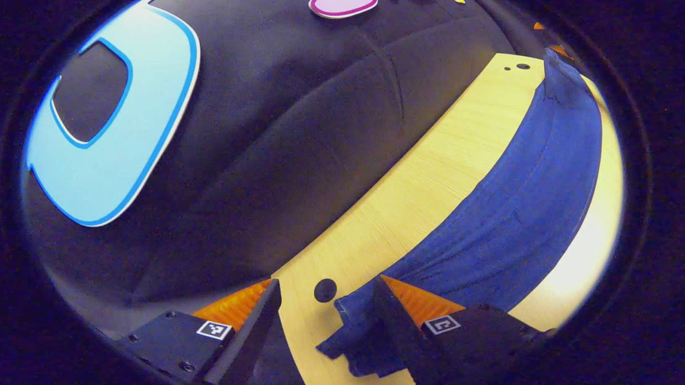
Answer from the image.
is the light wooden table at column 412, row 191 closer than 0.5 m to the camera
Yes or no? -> Yes
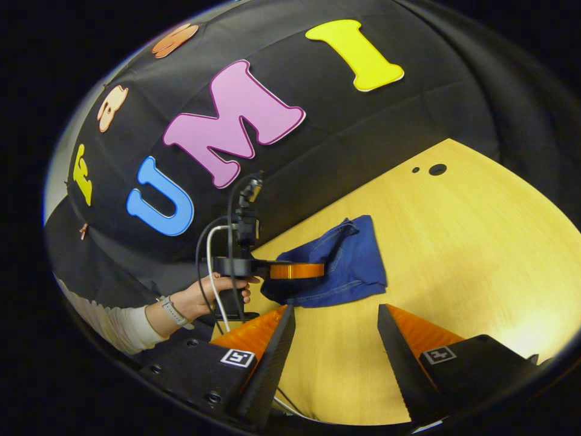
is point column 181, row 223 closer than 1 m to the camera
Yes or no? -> Yes
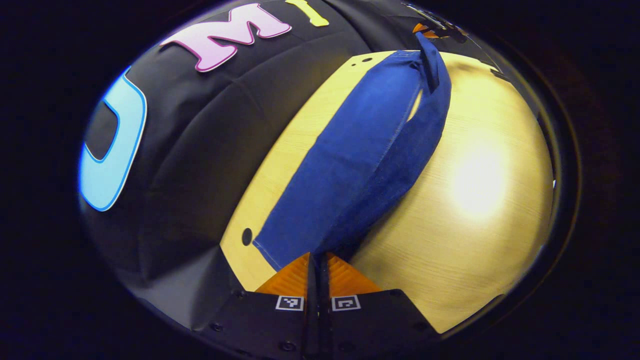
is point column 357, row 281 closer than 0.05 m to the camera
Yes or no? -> No
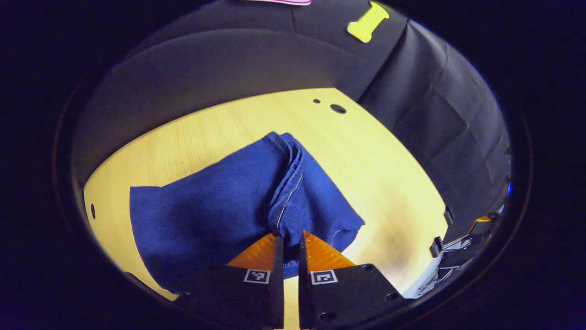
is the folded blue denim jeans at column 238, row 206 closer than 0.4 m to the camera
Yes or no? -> Yes
